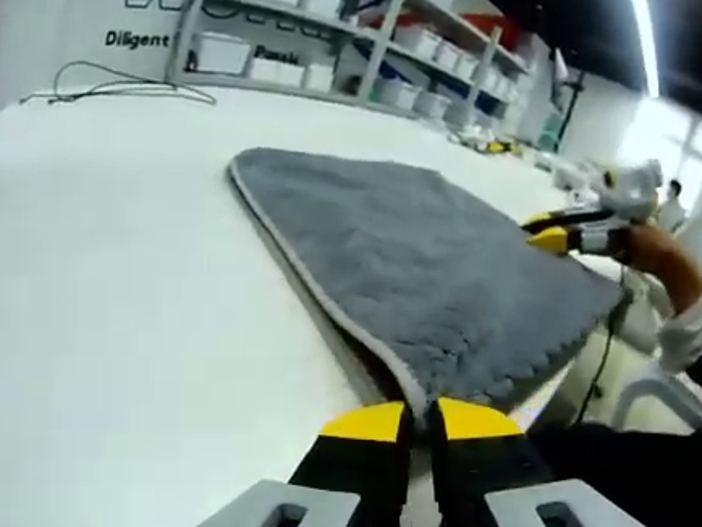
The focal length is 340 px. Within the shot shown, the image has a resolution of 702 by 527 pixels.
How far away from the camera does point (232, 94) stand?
2.979ft

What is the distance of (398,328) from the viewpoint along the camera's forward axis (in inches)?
6.33

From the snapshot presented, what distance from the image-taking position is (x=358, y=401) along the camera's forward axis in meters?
0.144

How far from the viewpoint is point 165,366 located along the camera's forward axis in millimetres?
131

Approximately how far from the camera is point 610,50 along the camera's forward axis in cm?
322.2

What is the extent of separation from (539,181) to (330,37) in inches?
103.06

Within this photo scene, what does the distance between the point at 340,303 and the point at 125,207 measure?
0.630ft

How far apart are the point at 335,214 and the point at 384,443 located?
214 mm

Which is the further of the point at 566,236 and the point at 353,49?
the point at 353,49

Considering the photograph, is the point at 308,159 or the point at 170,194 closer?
the point at 170,194

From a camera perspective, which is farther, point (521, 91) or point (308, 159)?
point (521, 91)

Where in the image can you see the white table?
[91,333]

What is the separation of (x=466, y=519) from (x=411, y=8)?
12.333 feet

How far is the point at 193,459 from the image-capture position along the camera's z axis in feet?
0.329

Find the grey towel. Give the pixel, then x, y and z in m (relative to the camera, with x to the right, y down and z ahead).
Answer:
(413,269), at (0.040, 0.004, 0.218)

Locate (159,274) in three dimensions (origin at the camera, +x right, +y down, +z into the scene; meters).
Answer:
(-0.114, 0.007, 0.180)

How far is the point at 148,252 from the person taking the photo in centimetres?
19.2

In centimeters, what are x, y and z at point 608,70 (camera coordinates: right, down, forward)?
(409.5, -326.1, 379.4)

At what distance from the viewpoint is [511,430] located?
3.21 inches
